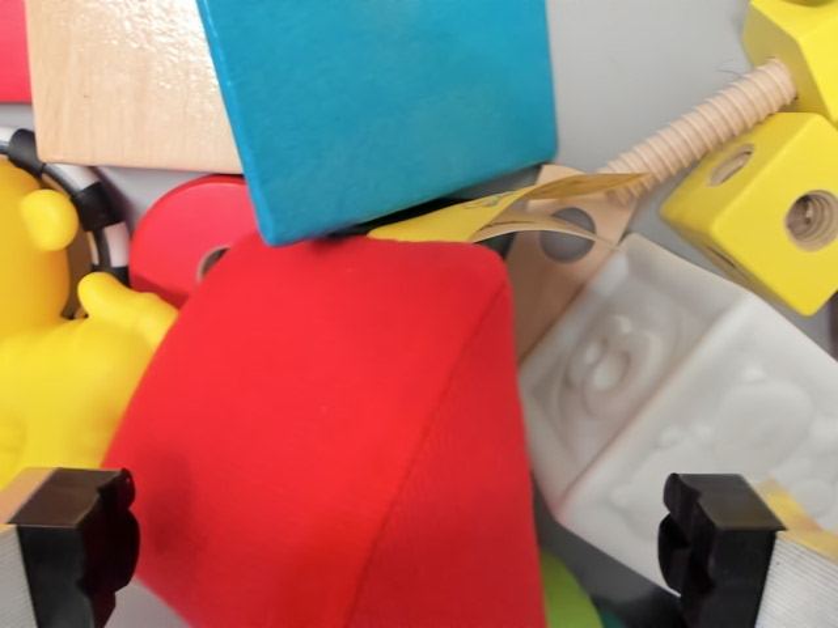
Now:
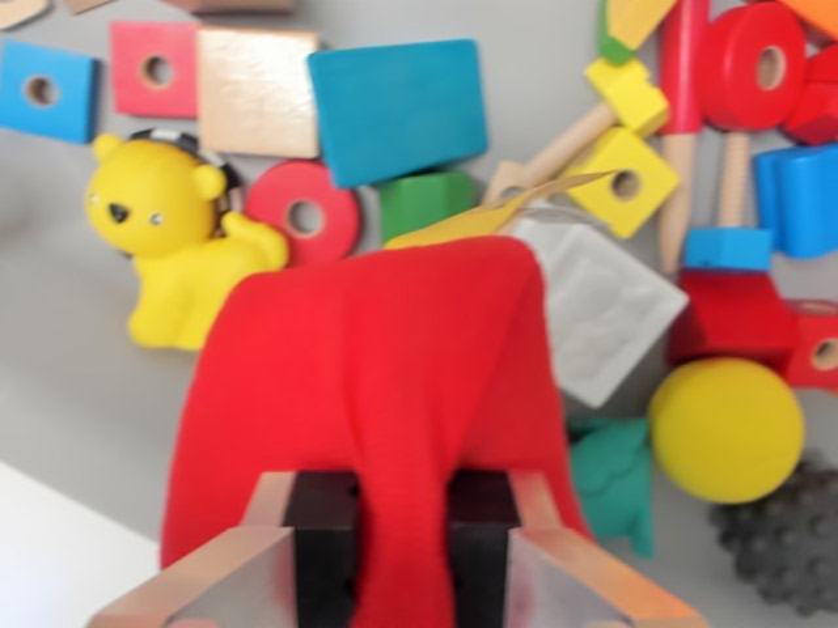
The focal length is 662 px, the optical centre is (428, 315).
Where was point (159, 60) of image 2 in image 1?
out of view
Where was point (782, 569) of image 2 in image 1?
out of view
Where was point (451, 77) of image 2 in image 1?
[490, 28]
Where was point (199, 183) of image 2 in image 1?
[32, 223]
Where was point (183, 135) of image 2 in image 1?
[21, 135]
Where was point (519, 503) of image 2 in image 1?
on the gripper
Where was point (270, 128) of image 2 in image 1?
[162, 121]
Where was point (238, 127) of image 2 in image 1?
[104, 119]
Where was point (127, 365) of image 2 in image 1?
out of view
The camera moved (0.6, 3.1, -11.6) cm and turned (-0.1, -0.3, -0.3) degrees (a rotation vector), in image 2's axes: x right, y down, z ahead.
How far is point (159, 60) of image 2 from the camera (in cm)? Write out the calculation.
In image 1: out of view, so can't triangulate
Estimated depth ≈ 26.7 cm
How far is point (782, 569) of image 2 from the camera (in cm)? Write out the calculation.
In image 1: out of view, so can't triangulate
Estimated depth ≈ 28.0 cm
